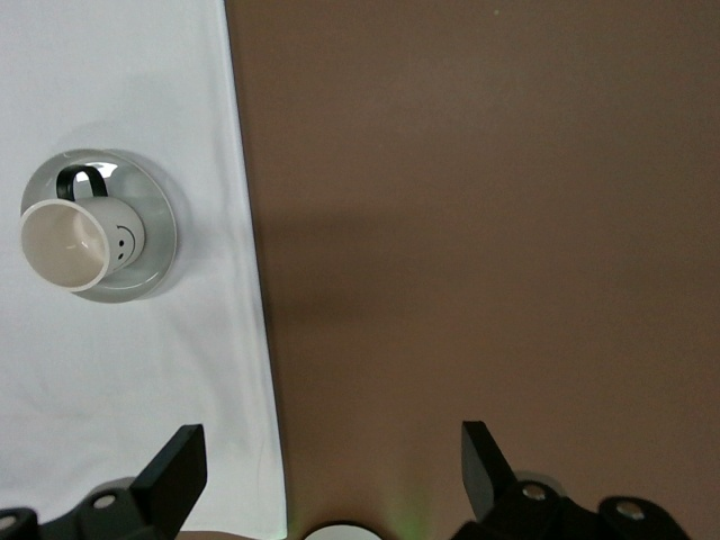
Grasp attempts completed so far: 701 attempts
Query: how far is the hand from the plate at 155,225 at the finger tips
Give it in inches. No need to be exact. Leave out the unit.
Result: 17
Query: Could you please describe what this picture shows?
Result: A white mug with a black handle and a smiley face rests on a grey plate on a white cloth, beside a plain brown surface, with two black gripper fingers at the bottom edge.
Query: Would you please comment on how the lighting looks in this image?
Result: The lighting is soft and rather dim, with the brown area looking darker than the white cloth.
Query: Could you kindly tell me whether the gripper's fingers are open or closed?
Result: Open, spread apart
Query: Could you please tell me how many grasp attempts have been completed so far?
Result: So far, 701 grasp attempts have been completed.
